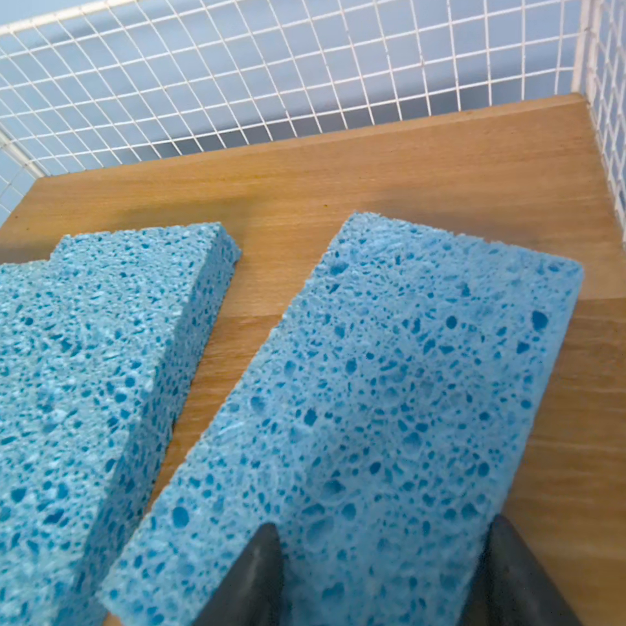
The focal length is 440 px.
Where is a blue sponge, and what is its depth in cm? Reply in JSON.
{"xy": [364, 440], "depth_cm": 10.4}
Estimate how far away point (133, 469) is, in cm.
12.1
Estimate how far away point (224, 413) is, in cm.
11.4
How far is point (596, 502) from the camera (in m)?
0.10
